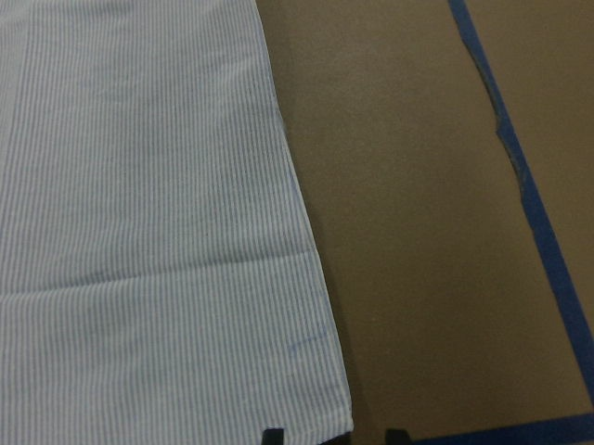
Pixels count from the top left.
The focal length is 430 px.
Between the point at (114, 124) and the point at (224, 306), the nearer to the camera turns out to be the point at (224, 306).
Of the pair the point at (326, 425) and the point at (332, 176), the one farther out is the point at (332, 176).
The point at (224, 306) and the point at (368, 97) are 138 mm apart.
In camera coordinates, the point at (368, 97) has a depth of 242 mm.
